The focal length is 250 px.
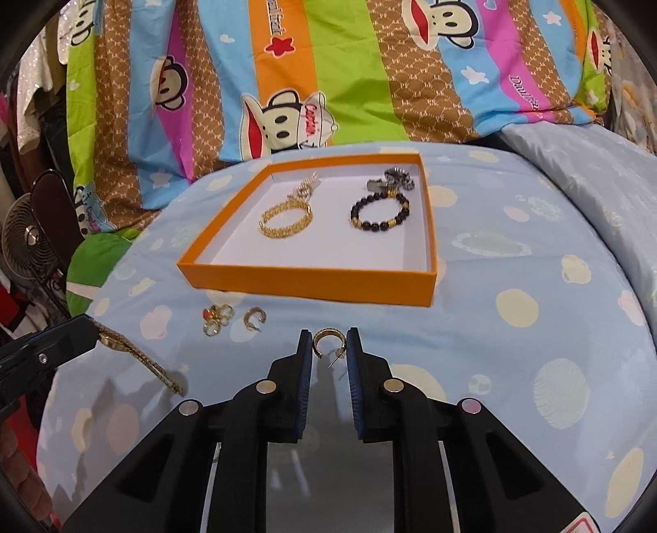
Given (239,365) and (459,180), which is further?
(459,180)

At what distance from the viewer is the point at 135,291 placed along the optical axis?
0.243m

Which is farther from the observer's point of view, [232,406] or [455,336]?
[455,336]

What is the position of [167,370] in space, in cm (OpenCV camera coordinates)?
(-12.9, 7.5, 16.2)

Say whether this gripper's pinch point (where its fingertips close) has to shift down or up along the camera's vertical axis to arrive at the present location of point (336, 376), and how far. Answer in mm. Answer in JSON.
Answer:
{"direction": "down", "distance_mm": 22}

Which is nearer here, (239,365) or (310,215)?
(239,365)

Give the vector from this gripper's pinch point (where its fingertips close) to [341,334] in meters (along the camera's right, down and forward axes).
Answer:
(0.006, 0.000, 0.027)

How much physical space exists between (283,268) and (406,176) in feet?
0.612

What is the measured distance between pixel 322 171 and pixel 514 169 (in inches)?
11.06

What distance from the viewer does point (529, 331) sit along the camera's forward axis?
12.6 centimetres

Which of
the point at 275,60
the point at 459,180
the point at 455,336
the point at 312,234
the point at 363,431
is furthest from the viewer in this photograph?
the point at 275,60

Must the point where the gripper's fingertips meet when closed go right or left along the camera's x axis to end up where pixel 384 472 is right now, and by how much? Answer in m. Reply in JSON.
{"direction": "right", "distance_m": 0.026}

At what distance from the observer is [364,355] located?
0.316ft

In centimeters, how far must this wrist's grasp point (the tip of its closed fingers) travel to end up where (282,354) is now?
4.5

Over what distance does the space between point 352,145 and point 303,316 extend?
1.151 feet

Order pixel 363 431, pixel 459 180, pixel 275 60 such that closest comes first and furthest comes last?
pixel 363 431 → pixel 459 180 → pixel 275 60

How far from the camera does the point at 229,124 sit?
1.589 ft

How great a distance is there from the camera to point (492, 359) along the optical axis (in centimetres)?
12.3

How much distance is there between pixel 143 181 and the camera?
19.59 inches

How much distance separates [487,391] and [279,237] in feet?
0.714

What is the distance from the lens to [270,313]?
7.16 inches

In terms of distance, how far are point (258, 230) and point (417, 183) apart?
0.189m

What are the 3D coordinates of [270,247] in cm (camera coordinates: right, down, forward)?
(-5.7, -2.8, 23.9)

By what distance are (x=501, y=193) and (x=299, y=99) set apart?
439mm

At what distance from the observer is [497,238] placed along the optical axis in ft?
0.620

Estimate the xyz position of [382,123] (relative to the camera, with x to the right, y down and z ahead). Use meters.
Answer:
(0.106, -0.308, 0.440)

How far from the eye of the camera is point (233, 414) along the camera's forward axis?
62 millimetres
